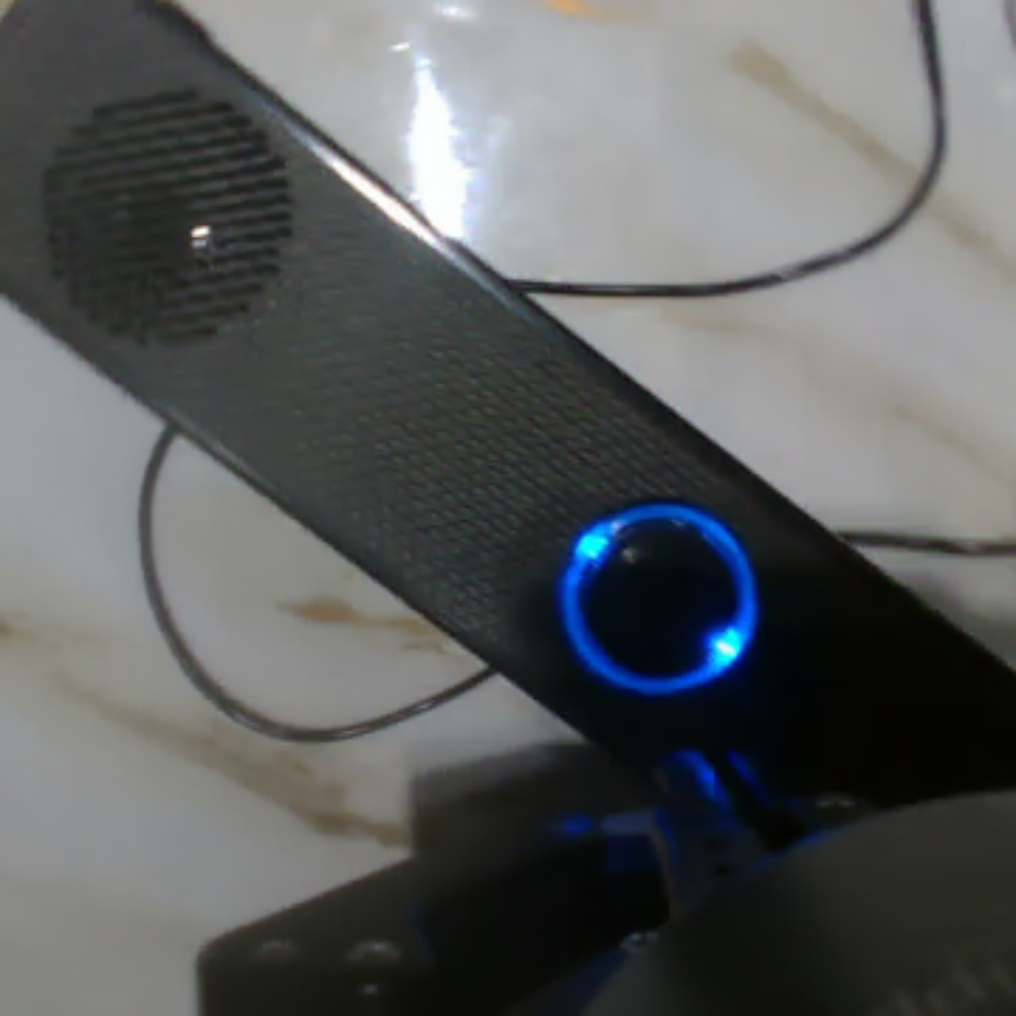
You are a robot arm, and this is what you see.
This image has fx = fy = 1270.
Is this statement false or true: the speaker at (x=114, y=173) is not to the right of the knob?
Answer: true
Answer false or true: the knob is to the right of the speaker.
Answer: true
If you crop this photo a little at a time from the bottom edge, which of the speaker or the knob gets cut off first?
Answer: the knob
